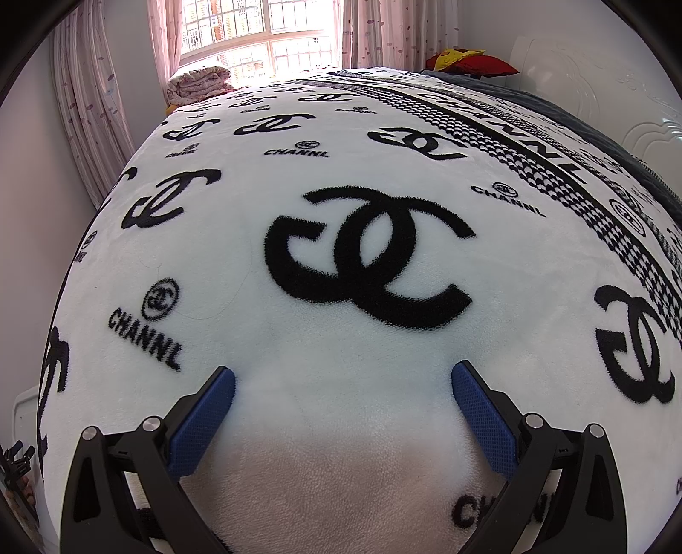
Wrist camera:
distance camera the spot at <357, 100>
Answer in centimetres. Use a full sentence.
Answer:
In camera coordinates, the spot at <357, 100> has a depth of 39.2 centimetres.
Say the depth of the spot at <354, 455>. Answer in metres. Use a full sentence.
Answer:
The spot at <354, 455> appears at a camera distance of 0.083 metres.
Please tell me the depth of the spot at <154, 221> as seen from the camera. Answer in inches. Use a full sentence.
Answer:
Measured from the camera, the spot at <154, 221> is 6.9 inches away.
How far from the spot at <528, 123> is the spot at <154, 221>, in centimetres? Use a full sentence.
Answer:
The vector from the spot at <154, 221> to the spot at <528, 123> has a length of 71.7 centimetres.
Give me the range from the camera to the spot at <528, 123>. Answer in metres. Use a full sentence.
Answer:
From the lens, the spot at <528, 123> is about 0.397 metres away.
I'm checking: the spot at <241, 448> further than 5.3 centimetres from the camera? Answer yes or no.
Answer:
Yes.
